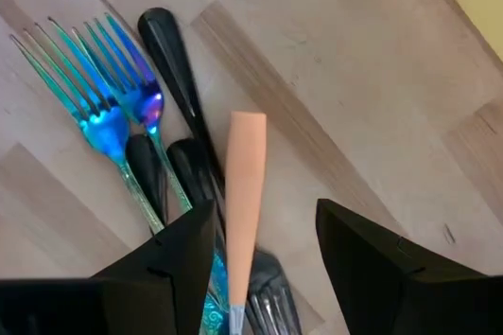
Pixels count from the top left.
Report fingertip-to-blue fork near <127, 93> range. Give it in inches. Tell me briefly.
Around 4 in, I'd say.

